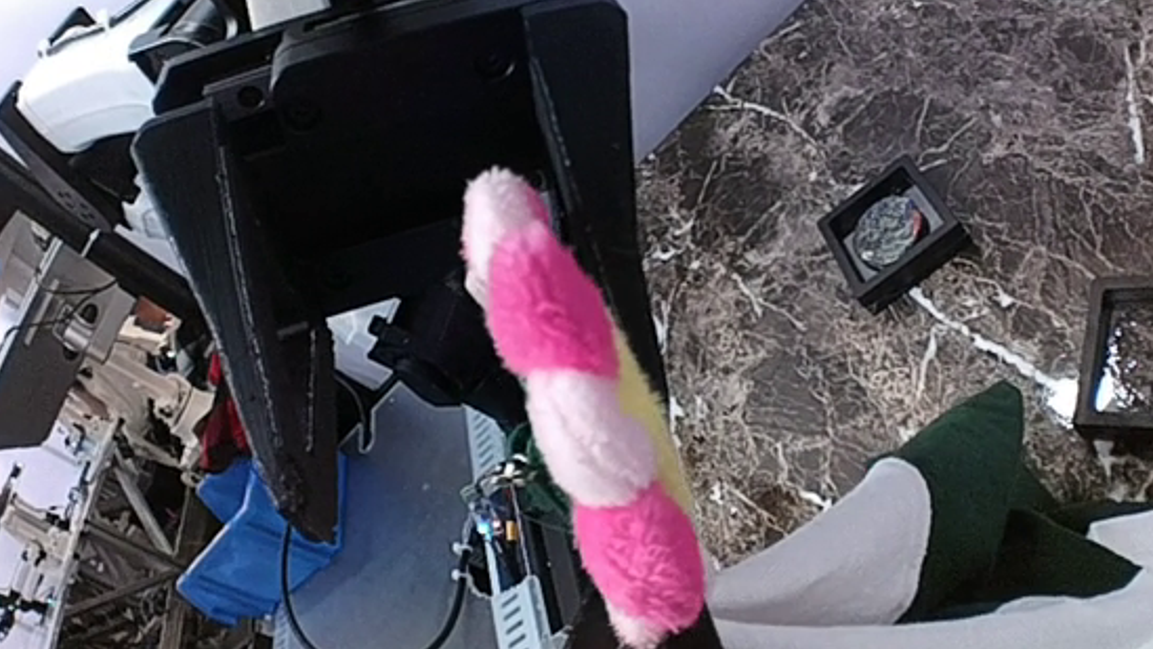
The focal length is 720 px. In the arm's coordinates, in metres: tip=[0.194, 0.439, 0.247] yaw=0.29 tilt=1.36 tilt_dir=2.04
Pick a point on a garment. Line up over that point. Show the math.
Garment: pixel (878, 618)
Going straight down, the gripper lands at: (805, 643)
Gap right in the image ≈ 0.005 m
Gap up in the image ≈ 0.009 m
Image right, in the arm's axes = (cos(yaw), sin(yaw)) = (cos(0.29), sin(0.29)) = (0.958, 0.286)
Image up, in the arm's axes = (-sin(yaw), cos(yaw)) = (-0.286, 0.958)
Move = gap right × image right + gap up × image up = 0.005 × (0.958, 0.286) + 0.009 × (-0.286, 0.958) = (0.002, 0.010) m
Goal = tip + move = (0.194, 0.439) + (0.002, 0.010) = (0.196, 0.449) m
Length of the move = √(0.002² + 0.010²) = 0.010 m
Lined up before the move (within 0.02 m)? 0.010 < 0.02, so yes
